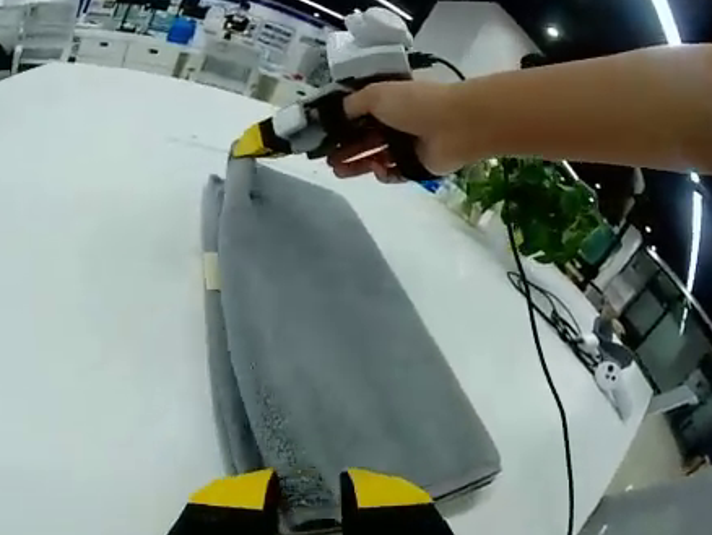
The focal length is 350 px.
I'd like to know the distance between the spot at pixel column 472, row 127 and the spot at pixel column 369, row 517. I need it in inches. about 9.2 inches
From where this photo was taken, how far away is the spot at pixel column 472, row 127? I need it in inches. about 8.7 inches
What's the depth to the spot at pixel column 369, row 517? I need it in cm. about 7.2 centimeters
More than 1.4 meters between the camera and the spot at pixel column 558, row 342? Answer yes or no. no
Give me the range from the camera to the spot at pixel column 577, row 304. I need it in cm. about 114.9 centimeters
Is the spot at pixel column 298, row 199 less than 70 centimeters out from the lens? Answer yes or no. yes
